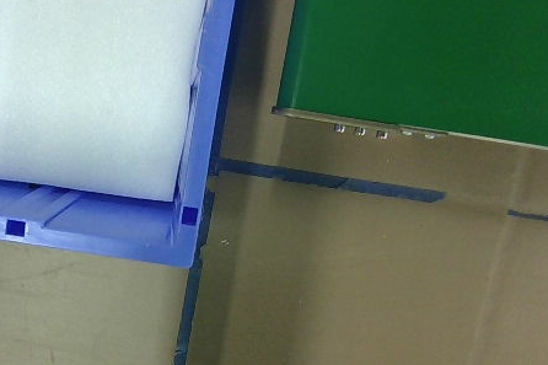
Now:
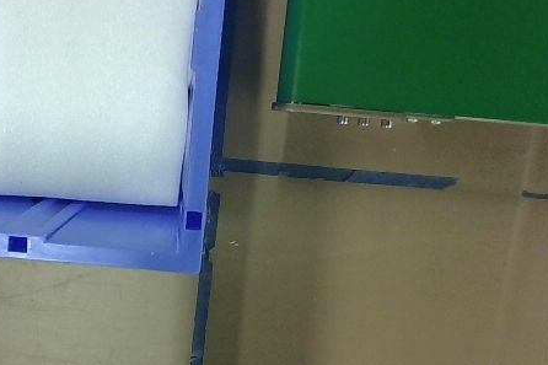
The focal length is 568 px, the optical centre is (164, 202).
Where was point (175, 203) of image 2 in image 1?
[170, 198]
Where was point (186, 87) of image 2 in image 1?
[188, 86]
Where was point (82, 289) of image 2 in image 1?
[73, 277]
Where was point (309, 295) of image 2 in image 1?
[294, 297]
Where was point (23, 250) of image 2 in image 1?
[21, 233]
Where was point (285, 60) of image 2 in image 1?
[288, 66]
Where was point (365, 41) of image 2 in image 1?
[366, 52]
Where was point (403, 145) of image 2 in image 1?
[396, 157]
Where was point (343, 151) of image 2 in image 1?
[337, 159]
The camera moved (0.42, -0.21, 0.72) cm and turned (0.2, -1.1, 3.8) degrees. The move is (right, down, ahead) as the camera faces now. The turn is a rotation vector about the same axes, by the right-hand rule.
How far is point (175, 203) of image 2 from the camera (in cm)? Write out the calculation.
In image 1: (170, 198)
Lens distortion: small
Corrected for the turn = (170, 198) rotated by (-0.2, 1.1, -3.8) degrees = (181, 199)
Parallax in x = 181 - 175 = 6 px, too small to triangulate
Estimated depth: about 40.1 cm
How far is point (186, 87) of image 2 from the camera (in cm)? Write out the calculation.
In image 1: (188, 86)
Lens distortion: small
Corrected for the turn = (188, 86) rotated by (-0.2, 1.1, -3.8) degrees = (191, 86)
Parallax in x = 191 - 186 = 5 px, too small to triangulate
Estimated depth: about 39.2 cm
